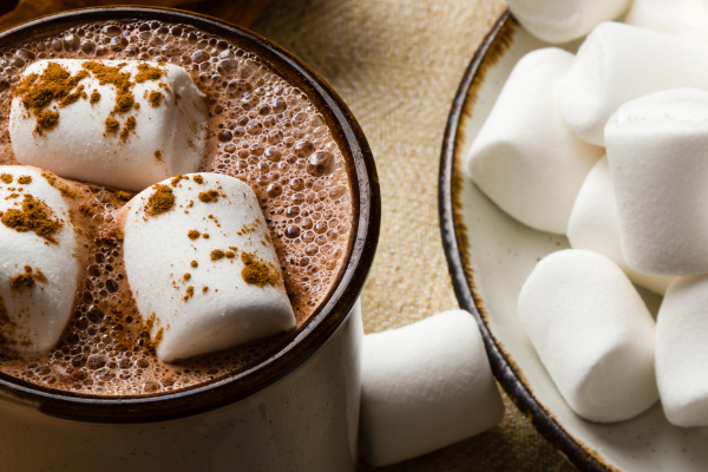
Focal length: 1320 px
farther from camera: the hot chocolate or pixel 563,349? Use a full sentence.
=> When the hot chocolate and pixel 563,349 are compared by camera distance, the farther is pixel 563,349.
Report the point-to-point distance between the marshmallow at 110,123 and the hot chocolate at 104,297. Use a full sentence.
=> The 3D distance between the marshmallow at 110,123 and the hot chocolate at 104,297 comes to 2.8 cm.
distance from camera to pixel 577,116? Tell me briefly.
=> Along the camera's viewing axis, pixel 577,116 is 28.5 cm out.
